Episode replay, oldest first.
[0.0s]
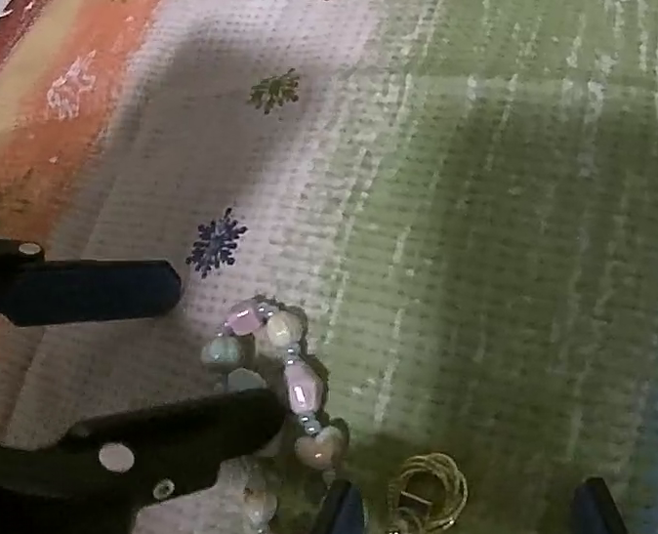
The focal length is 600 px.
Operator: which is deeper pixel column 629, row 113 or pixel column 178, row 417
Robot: pixel column 629, row 113
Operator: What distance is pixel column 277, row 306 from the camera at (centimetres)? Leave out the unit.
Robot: 16.5
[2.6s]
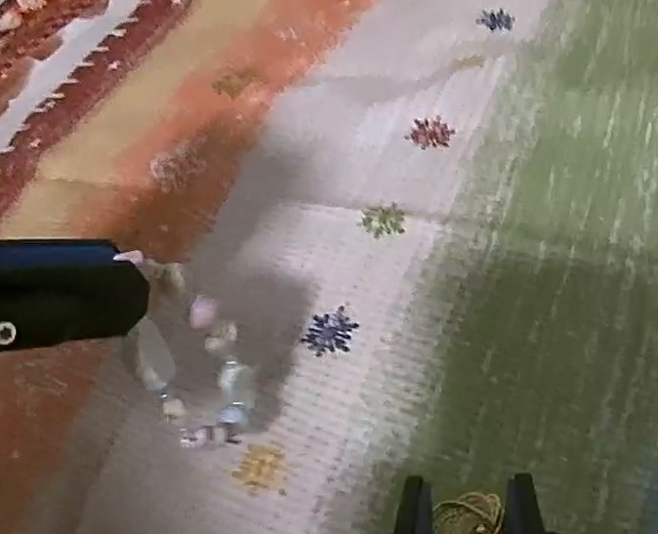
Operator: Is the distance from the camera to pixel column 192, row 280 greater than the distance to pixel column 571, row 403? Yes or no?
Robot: yes
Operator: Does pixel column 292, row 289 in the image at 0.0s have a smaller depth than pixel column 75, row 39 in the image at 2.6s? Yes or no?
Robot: yes
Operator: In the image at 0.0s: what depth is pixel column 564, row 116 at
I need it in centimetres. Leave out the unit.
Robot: 15.5
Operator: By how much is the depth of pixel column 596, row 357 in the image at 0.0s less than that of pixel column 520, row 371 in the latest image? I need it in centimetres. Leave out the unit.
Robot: 8.0
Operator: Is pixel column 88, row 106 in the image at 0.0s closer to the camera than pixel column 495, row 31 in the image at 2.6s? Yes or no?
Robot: yes
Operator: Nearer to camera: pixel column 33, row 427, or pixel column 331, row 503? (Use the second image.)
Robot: pixel column 331, row 503
